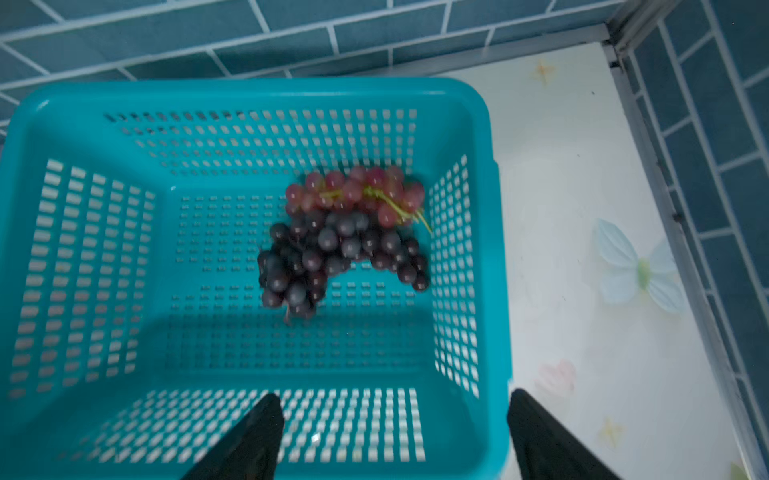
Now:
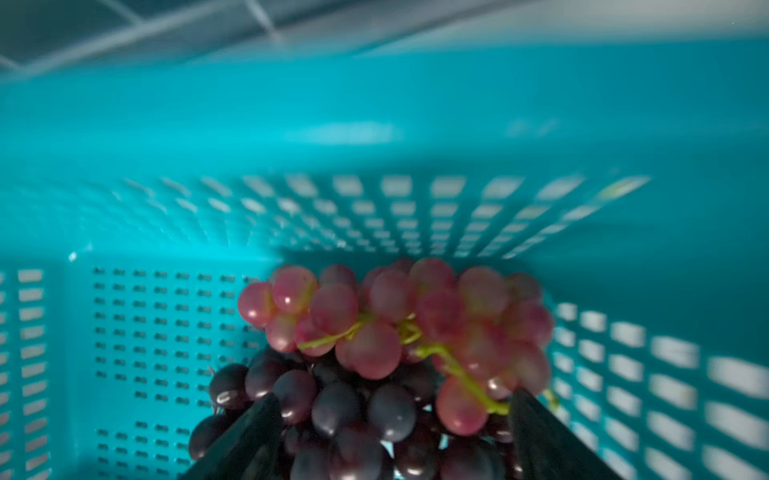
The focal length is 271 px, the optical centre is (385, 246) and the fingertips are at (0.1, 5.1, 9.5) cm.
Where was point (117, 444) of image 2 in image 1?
[185, 304]
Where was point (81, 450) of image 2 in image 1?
[159, 312]
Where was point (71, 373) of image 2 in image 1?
[160, 262]
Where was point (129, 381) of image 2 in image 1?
[199, 262]
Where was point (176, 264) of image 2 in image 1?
[237, 191]
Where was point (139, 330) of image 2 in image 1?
[208, 232]
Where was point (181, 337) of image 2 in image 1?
[237, 232]
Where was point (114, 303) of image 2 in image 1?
[193, 218]
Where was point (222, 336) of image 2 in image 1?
[263, 229]
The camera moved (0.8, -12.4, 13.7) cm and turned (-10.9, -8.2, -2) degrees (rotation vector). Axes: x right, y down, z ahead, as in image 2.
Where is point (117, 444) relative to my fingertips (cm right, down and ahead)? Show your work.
Same point in image 1: (185, 304)
Lens distortion: small
With the camera's turn undone = (185, 304) rotated by (10.9, 8.2, 2) degrees = (242, 243)
Disparity in y = 243 - 444 = -201 px
Pixels from centre = 243 - 246 = -3 px
Depth = (focal length · move down - pixels from centre · move ahead) / disparity = (271 · (-12.4) - (-3) · 13.7) / (-201) = (-3360.4 - (-41.1)) / (-201) = -3319.3 / (-201) = 16.5 cm
Right of the camera ≈ -16.5 cm
Down from the camera ≈ 11.3 cm
Offset = (right, down, depth) - fingertips = (-16.5, 11.3, 16.5) - (0.1, 5.1, 9.5) = (-16.6, 6.2, 7.0) cm
Between the fingers? no
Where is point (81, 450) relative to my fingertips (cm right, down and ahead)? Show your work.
Same point in image 1: (159, 312)
Lens distortion: small
With the camera's turn undone = (159, 312) rotated by (10.9, 8.2, 2) degrees = (221, 249)
Disparity in y = 249 - 450 = -201 px
Pixels from centre = 249 - 246 = 3 px
Depth = (focal length · move down - pixels from centre · move ahead) / disparity = (271 · (-12.4) - 3 · 13.7) / (-201) = (-3360.4 - 41.1) / (-201) = -3401.5 / (-201) = 16.9 cm
Right of the camera ≈ -19.1 cm
Down from the camera ≈ 11.9 cm
Offset = (right, down, depth) - fingertips = (-19.1, 11.9, 16.9) - (0.1, 5.1, 9.5) = (-19.2, 6.8, 7.4) cm
Between the fingers? no
